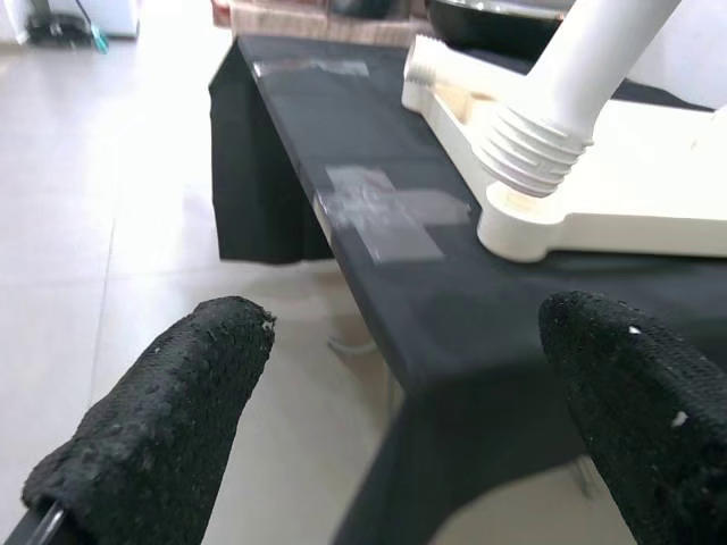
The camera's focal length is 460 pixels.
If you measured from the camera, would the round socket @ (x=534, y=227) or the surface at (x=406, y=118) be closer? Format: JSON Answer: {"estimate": "round socket @ (x=534, y=227)"}
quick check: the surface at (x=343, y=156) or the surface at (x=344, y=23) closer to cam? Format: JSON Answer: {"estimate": "surface at (x=343, y=156)"}
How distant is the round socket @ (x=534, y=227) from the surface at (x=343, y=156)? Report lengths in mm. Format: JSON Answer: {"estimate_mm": 213}
